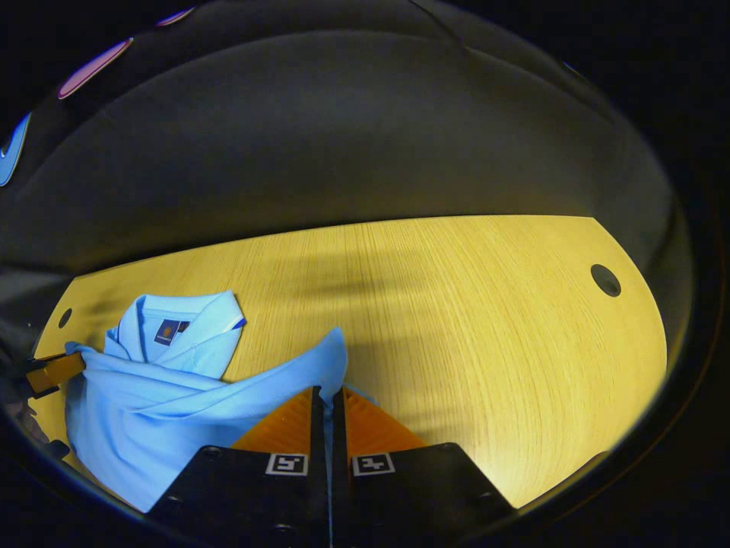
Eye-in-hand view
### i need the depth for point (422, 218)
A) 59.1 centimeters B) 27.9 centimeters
B

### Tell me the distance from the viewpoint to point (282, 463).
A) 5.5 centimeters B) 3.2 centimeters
A

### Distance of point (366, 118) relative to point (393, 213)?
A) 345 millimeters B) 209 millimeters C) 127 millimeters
C

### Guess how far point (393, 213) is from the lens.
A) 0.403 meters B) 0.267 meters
B

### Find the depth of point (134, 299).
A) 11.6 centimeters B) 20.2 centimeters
B

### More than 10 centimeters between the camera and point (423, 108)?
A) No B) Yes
B

